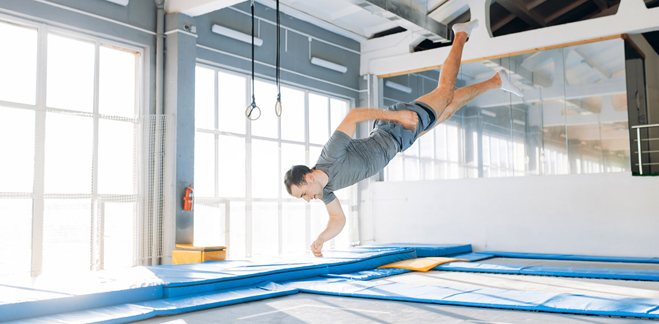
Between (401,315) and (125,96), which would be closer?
(401,315)

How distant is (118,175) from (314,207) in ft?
12.0

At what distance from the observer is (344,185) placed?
361 centimetres

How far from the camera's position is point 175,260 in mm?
6742

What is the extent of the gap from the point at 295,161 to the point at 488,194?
3.42m

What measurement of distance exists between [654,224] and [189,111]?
6.88m

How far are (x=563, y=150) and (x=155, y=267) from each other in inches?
249

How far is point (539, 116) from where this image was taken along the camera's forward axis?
27.8 feet

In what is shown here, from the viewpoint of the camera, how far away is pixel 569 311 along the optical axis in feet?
12.8

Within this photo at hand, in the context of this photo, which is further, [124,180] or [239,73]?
[239,73]

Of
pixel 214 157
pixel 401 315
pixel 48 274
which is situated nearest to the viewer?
pixel 401 315

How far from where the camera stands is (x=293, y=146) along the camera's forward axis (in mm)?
9203

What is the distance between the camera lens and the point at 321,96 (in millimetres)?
9906

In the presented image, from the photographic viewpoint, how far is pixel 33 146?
5.89 metres

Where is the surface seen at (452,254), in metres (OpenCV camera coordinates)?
(2.00, 1.50, 8.48)

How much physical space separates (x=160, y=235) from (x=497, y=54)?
20.2ft

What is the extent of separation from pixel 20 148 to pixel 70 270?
1472 mm

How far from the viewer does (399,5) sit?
7902mm

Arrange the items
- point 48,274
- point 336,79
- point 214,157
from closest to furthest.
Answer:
point 48,274
point 214,157
point 336,79

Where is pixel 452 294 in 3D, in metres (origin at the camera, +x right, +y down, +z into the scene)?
(1.09, 1.17, 4.64)

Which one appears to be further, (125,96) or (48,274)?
(125,96)

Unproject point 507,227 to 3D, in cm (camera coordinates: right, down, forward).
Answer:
(302, 111, 888)

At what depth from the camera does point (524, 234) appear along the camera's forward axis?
8703 mm
